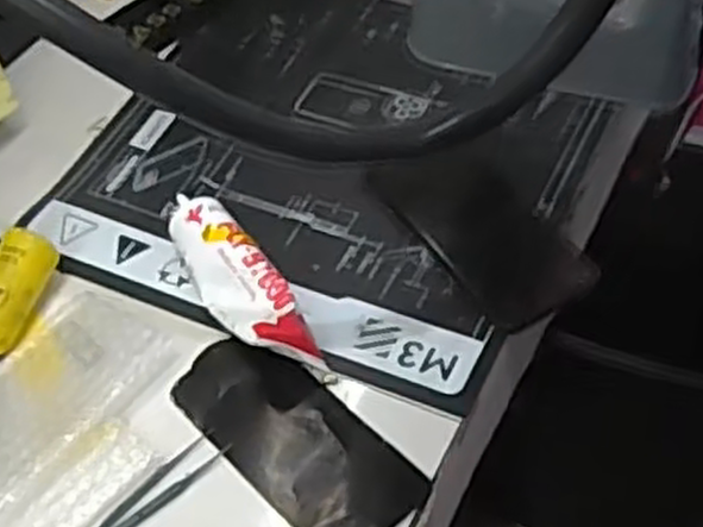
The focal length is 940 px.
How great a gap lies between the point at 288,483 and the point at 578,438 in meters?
0.832

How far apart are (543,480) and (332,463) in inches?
32.85

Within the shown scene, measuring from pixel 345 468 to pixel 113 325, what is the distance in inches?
6.87

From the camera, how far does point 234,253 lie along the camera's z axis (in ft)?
1.912

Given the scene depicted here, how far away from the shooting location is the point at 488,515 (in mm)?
1299

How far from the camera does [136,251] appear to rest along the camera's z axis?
634mm

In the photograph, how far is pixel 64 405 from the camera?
1.787ft

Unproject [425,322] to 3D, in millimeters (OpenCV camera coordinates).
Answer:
(46, 39, 580)

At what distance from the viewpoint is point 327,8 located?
78.9 centimetres

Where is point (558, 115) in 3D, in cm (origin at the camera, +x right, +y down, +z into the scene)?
(14.8, -10.2, 69.2)

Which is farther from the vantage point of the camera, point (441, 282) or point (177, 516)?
point (177, 516)

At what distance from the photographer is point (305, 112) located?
70.7 centimetres

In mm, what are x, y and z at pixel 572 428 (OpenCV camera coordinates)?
(303, 229, 1266)

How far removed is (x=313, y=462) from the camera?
1.723ft

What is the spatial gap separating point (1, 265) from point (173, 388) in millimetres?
133

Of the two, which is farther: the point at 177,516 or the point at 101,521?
the point at 177,516

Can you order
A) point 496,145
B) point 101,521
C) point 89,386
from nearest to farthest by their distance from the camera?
point 101,521 → point 89,386 → point 496,145

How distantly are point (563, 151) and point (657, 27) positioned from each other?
0.099 metres

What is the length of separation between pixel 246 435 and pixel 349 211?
18.3 centimetres

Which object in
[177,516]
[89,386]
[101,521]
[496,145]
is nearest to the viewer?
[101,521]

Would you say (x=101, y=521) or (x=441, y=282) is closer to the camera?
(x=101, y=521)

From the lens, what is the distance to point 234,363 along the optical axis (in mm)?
567

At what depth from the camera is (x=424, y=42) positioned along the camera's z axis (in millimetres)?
733
